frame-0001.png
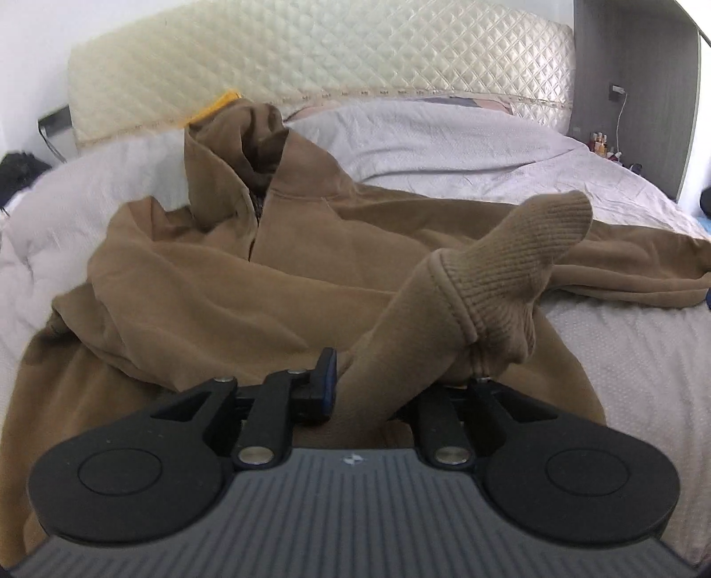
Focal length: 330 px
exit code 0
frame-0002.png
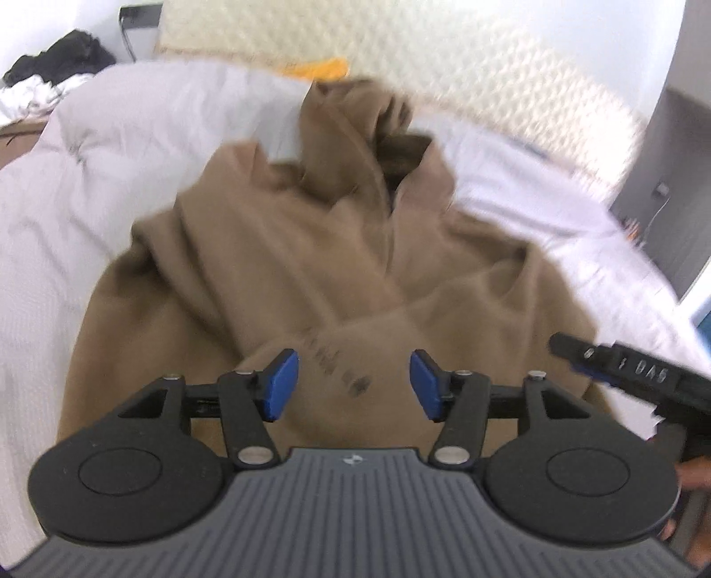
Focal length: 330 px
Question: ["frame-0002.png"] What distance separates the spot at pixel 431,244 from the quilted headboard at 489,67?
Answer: 30.9 inches

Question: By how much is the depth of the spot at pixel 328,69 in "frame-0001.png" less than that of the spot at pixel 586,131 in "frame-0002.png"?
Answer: 6.1 inches

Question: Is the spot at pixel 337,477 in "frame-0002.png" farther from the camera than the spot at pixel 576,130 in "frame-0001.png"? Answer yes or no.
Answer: no

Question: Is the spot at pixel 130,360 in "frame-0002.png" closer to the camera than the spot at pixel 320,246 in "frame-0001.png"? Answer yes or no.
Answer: yes

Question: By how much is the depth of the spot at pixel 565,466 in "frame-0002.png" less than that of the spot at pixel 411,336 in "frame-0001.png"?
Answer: 1.4 inches

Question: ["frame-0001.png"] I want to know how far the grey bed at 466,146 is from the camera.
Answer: 25.7 inches

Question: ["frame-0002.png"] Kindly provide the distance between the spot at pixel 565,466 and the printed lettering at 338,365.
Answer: 7.3 inches

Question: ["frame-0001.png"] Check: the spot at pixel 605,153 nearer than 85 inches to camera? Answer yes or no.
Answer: yes

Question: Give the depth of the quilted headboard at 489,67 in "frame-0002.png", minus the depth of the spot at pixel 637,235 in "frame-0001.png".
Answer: 19.7 inches

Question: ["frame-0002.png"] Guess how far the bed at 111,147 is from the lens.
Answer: 17.6 inches

